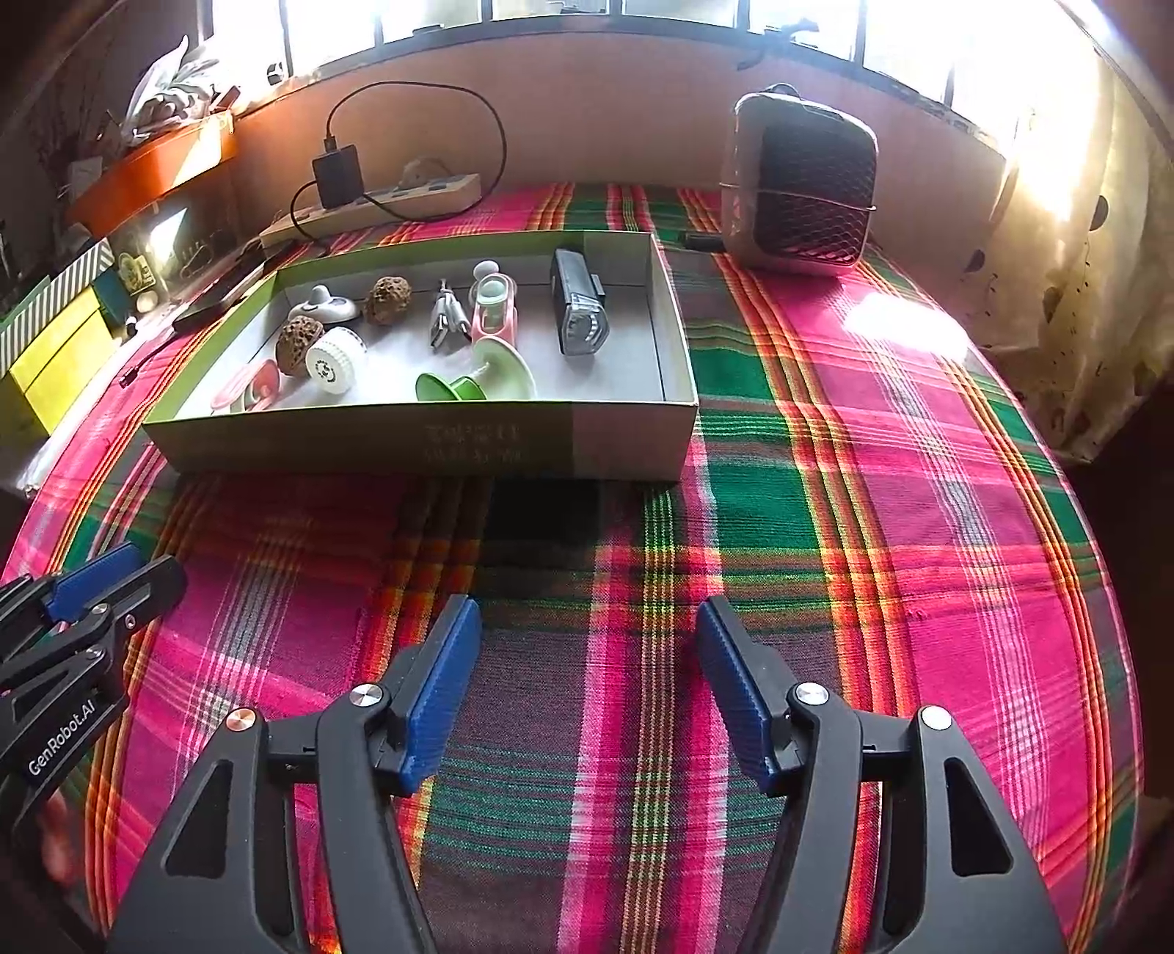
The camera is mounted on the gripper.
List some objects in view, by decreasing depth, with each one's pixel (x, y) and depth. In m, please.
1. white power strip: [453, 194], 0.347 m
2. black power adapter: [337, 172], 0.330 m
3. small portable heater: [797, 182], 0.214 m
4. brown walnut: [389, 299], 0.205 m
5. pink plastic toy: [494, 315], 0.185 m
6. black bicycle light: [578, 294], 0.183 m
7. brown walnut: [300, 332], 0.181 m
8. white round plastic cap: [337, 359], 0.169 m
9. pink plastic toy: [254, 387], 0.166 m
10. green plastic suction cup: [502, 373], 0.152 m
11. shallow cardboard box: [628, 410], 0.130 m

